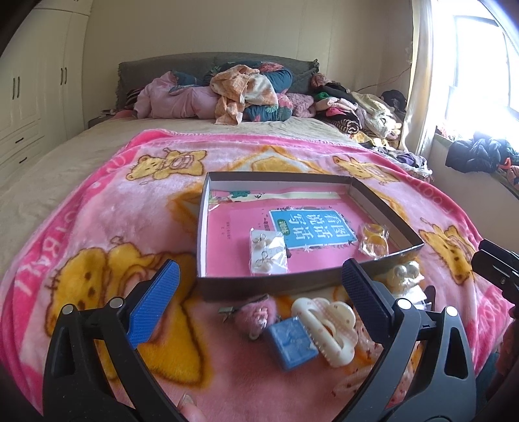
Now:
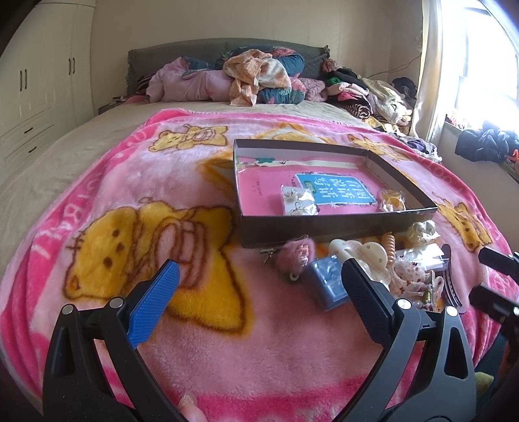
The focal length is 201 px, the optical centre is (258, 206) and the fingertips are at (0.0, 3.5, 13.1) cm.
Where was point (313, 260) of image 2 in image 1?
[273, 322]
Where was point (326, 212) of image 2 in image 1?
[297, 260]
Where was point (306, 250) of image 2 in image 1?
[264, 313]
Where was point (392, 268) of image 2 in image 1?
[360, 329]
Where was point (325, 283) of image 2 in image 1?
[282, 348]
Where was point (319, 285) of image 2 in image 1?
[277, 350]
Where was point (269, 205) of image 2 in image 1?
[236, 251]
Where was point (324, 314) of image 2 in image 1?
[282, 373]
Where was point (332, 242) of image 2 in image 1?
[296, 302]
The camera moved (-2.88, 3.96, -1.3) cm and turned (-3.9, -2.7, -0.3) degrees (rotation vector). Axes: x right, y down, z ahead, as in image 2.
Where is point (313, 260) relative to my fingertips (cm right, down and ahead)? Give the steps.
Match in image 1: (273, 322)
Lens distortion: too large to triangulate
Depth by eye ~ 16.6 cm
Right of the camera ~ 4.8 cm
Down from the camera ~ 4.7 cm
Offset = (right, down, depth) - fingertips = (4.8, 4.7, 16.6) - (0.0, 3.5, 13.1) = (4.8, 1.2, 3.5) cm
Would closing now pinch that exact spot? no
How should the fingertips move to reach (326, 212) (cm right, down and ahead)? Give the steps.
Match in image 1: (297, 260)
Lens distortion: too large to triangulate
Depth by eye ~ 25.0 cm
Right of the camera ~ 8.8 cm
Down from the camera ~ 0.7 cm
Offset = (right, down, depth) - fingertips = (8.8, 0.7, 25.0) - (0.0, 3.5, 13.1) = (8.8, -2.8, 11.9) cm
Would closing now pinch that exact spot? no
